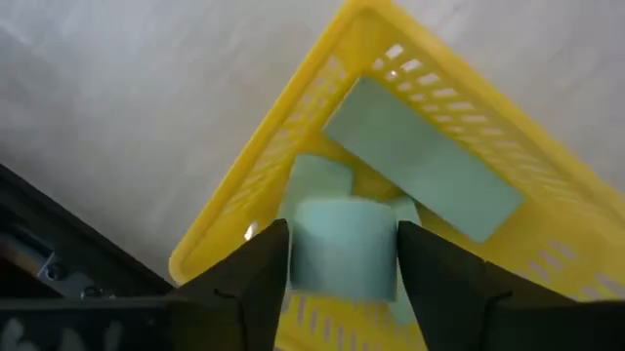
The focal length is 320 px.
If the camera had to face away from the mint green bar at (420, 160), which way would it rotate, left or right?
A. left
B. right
A. left
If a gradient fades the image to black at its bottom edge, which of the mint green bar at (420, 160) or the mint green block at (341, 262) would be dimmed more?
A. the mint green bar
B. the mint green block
B. the mint green block
